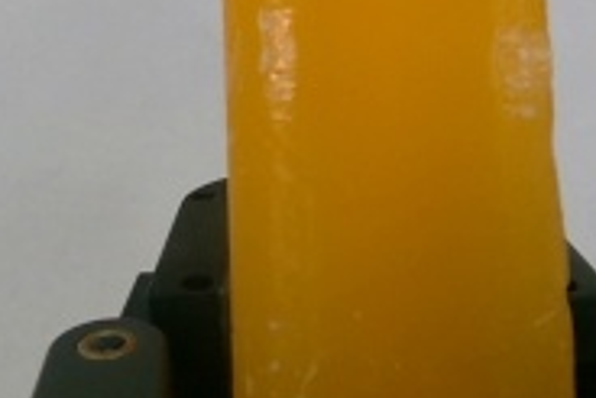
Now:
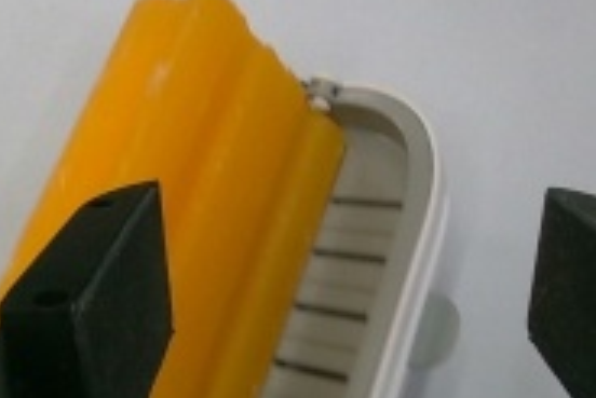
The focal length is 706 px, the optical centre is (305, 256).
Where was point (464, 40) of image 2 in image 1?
out of view
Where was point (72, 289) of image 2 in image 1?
on the gripper
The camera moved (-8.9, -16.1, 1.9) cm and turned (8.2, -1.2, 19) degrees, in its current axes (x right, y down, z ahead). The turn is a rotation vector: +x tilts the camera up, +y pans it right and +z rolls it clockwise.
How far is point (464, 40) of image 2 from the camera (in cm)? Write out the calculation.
Same point in image 1: out of view, so can't triangulate
Depth ≈ 25.9 cm
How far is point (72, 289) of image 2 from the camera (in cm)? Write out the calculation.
Same point in image 1: it moves with the camera, so can't triangulate
Depth ≈ 7.9 cm
